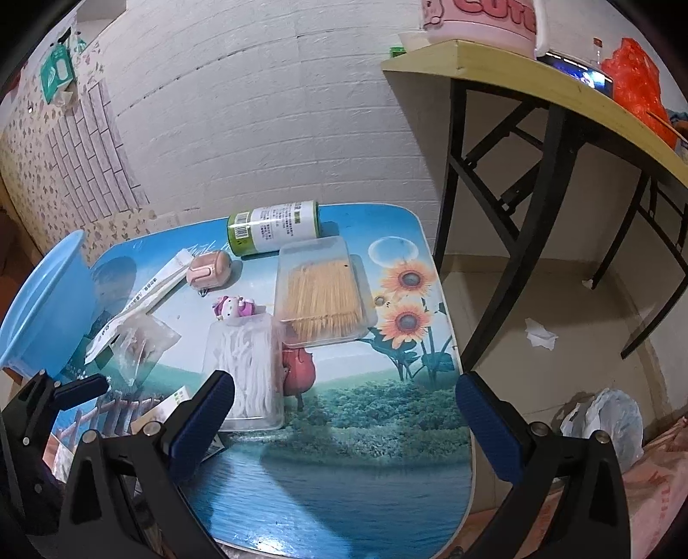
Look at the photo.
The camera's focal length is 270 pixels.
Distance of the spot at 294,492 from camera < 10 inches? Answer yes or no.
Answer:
yes
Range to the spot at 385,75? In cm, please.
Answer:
47.3
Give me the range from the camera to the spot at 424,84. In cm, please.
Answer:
47.6
